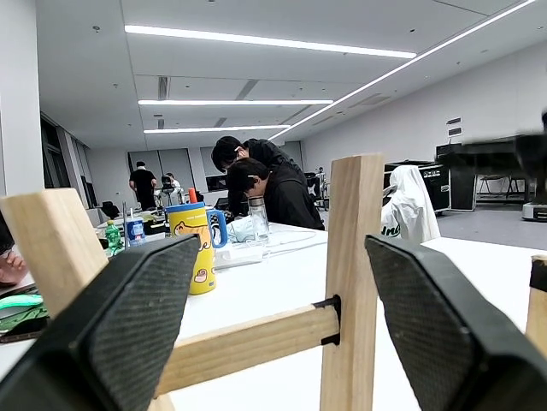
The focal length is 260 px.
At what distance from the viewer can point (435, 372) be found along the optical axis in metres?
0.059

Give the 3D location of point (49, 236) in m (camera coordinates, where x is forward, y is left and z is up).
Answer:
(0.113, 0.100, -0.005)

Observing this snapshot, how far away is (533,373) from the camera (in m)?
0.041

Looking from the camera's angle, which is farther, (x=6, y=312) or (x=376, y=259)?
(x=6, y=312)

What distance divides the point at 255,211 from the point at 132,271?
93.4cm

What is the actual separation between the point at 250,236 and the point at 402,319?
100.9cm

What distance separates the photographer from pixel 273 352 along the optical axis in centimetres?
15.1

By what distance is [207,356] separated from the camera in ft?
0.467

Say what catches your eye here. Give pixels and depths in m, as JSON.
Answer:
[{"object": "crossbar", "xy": [249, 342], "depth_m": 0.148}]

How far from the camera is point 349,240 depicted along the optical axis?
0.156m

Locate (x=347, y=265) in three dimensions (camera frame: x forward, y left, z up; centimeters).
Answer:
(15.7, -4.2, -2.5)

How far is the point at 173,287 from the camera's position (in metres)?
0.078

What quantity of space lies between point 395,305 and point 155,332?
0.068m

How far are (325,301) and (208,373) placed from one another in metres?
0.080

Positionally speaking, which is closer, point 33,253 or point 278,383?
point 33,253

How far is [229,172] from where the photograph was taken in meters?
1.526

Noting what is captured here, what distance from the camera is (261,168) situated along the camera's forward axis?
1.530 m

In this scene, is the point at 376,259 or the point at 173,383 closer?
the point at 376,259
